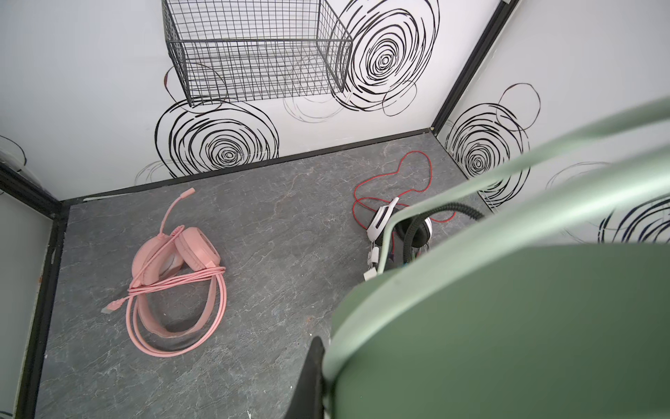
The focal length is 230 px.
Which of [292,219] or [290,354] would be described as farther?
[292,219]

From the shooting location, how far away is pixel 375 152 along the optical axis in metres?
0.80

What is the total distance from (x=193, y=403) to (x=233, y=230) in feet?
1.08

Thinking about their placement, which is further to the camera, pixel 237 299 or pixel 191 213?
pixel 191 213

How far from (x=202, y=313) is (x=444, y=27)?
2.812 feet

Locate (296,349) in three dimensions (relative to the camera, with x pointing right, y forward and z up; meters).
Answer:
(-0.075, 0.486, -0.264)

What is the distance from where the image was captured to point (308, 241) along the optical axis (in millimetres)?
608

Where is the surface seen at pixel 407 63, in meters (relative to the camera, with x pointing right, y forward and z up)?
(0.215, 0.668, 0.399)

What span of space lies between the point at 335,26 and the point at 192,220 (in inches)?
21.39

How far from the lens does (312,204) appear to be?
66.4 cm

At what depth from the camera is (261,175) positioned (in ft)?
2.27

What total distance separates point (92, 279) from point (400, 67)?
35.33 inches

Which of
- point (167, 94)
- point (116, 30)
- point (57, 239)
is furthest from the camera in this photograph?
point (57, 239)

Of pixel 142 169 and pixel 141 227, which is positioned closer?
pixel 141 227

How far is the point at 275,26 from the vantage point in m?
0.47

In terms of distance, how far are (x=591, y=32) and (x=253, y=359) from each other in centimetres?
95.4

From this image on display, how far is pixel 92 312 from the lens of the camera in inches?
18.58

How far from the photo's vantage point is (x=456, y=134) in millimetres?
865

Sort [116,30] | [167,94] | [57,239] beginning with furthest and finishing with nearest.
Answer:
[57,239], [167,94], [116,30]

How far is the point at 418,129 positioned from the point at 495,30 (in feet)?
1.08

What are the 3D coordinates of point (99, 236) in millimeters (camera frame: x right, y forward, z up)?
(-545, 546, -51)

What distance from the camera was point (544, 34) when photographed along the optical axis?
57.3 centimetres

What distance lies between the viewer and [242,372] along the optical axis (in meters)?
0.46
